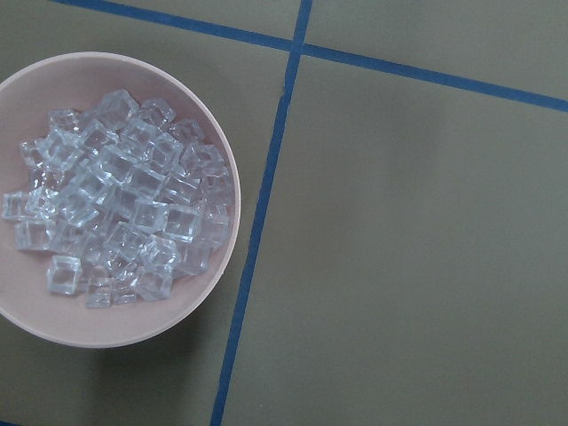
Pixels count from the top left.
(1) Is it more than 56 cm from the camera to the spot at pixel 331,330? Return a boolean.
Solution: False
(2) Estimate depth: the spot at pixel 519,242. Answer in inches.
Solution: Roughly 14.9 in from the viewpoint.
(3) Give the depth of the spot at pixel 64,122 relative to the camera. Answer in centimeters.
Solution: The depth is 32.8 cm.
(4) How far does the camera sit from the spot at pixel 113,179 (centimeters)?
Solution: 31.8 cm from the camera.
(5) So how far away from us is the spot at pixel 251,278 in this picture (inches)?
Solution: The depth is 14.9 in.
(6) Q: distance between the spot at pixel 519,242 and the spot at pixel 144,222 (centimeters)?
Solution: The distance is about 33.2 cm.
